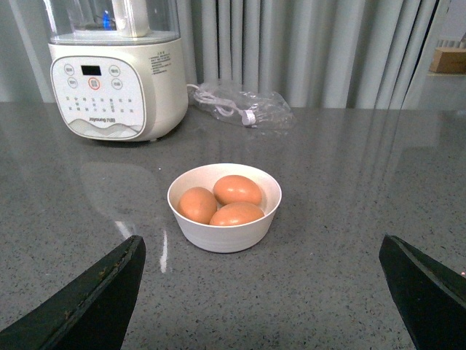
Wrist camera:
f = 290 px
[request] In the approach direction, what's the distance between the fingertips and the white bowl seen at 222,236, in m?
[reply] 0.126
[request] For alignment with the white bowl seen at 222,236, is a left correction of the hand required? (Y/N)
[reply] Y
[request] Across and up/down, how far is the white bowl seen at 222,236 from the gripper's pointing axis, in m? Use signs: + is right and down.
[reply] -0.018, 0.107
